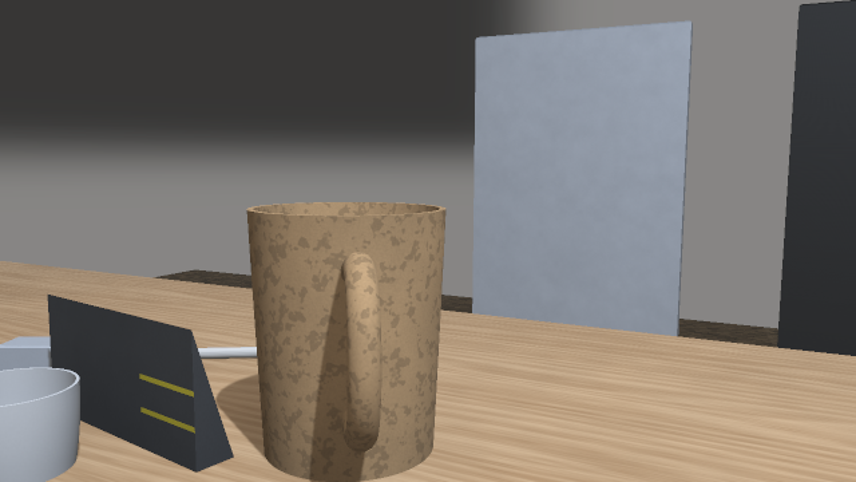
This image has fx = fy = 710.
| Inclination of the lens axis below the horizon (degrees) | 7 |
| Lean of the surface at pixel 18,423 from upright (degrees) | 2 |
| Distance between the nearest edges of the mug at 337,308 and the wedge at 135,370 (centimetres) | 1 |
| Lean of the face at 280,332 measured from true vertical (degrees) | 3 |
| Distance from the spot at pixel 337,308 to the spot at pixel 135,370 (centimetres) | 9 |
